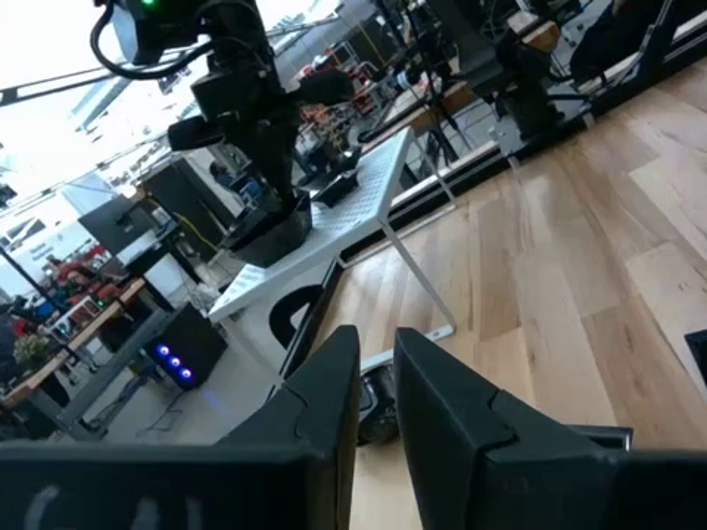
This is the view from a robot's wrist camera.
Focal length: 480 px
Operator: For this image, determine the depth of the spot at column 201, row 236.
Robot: Roughly 4576 millimetres.
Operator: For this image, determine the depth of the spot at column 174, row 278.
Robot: Roughly 4114 millimetres.
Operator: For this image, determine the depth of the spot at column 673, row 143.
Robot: Roughly 485 millimetres.
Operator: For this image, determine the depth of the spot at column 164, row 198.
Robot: Roughly 4426 millimetres.
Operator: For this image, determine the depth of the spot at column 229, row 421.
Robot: Roughly 2706 millimetres.
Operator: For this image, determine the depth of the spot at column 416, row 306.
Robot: Roughly 545 millimetres.
